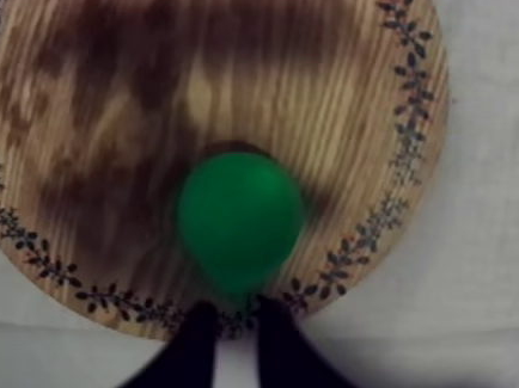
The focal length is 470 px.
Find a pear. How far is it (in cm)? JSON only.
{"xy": [240, 220], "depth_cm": 22.5}
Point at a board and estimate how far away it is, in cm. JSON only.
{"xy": [116, 93], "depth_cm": 25.3}
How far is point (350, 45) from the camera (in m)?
0.245
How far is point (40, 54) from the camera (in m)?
0.244
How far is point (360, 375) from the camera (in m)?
0.299
